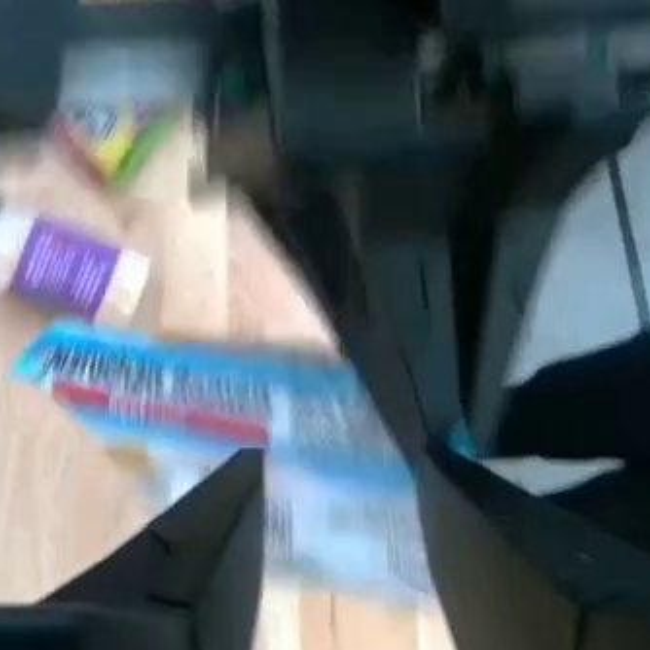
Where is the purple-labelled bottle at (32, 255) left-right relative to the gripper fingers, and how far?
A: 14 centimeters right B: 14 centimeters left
B
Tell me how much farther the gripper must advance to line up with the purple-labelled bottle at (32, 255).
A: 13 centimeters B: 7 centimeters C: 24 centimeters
C
